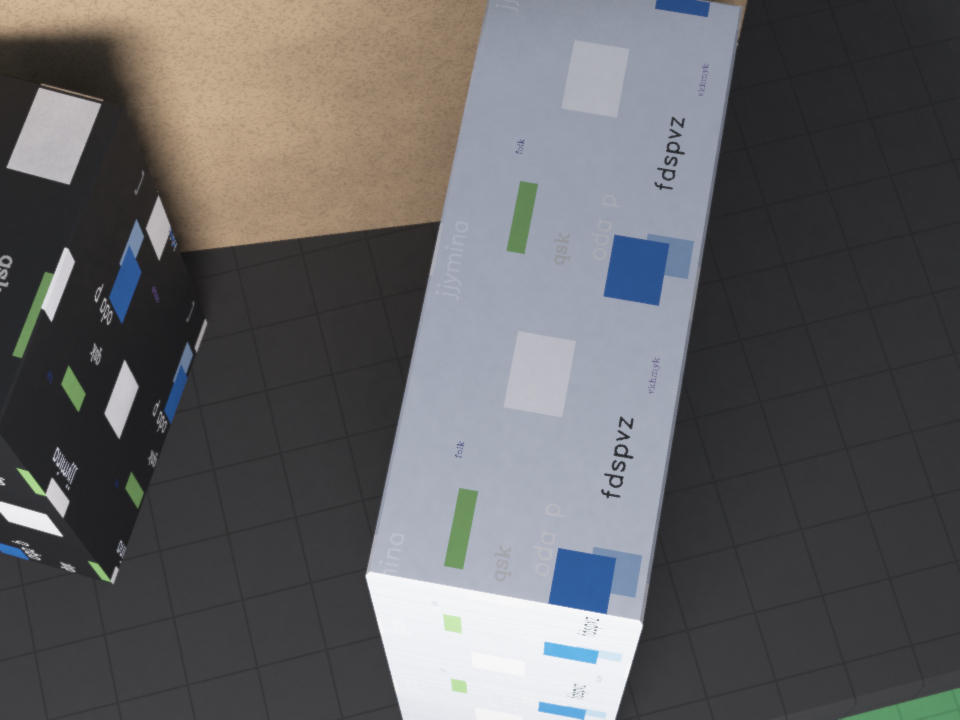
Prompt: Along the viewing direction, how far away is pixel (404, 666) in millimetres? Roughly is fine. Spell it out.
Response: five hundred sixty-seven millimetres

Prompt: Of pixel (335, 613) and pixel (610, 13), which sits deeper in the scene?
Response: pixel (335, 613)

Prompt: How far into the scene is pixel (421, 195), counting from the camera in millimetres? Roughly is fine. Spell it out.
Response: seven hundred eight millimetres

Prompt: How far away does pixel (205, 168) sit from the point where this was shot in millimetres? Roughly is fine. Spell it out.
Response: six hundred sixty-seven millimetres

Prompt: What's the camera's distance to pixel (676, 61) in millimetres? Roughly is fine. Spell it out.
Response: five hundred sixteen millimetres

Prompt: How far is pixel (599, 126) from where the picture was taken in millimetres? Roughly is fine. Spell it out.
Response: five hundred ten millimetres

Prompt: Distance of pixel (610, 13) relative to pixel (205, 168) in millimetres? Roughly is fine. Spell it out.
Response: one hundred ninety-three millimetres

